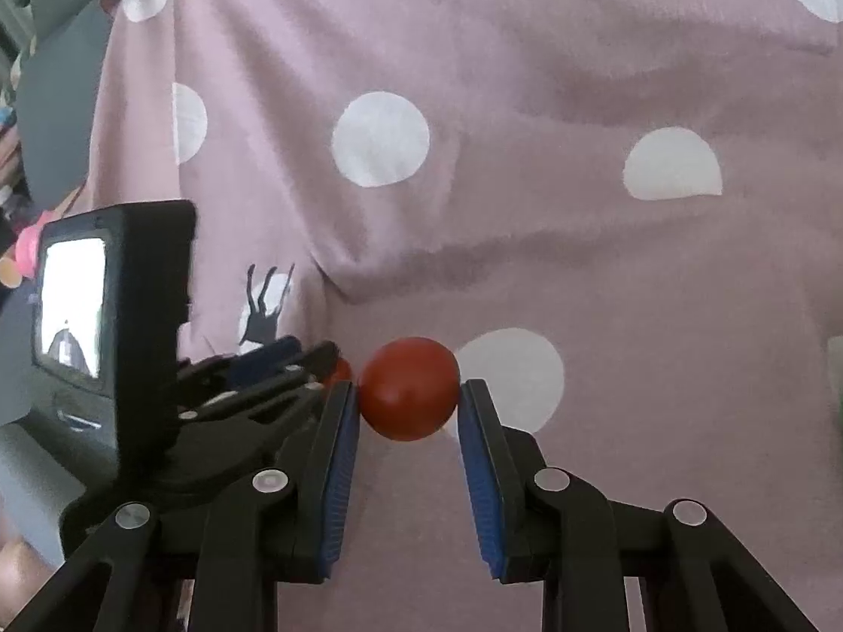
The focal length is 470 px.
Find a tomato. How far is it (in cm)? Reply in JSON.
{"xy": [412, 377], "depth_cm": 11.5}
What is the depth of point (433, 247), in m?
0.28
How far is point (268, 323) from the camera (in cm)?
31.9
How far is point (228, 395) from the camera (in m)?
0.18
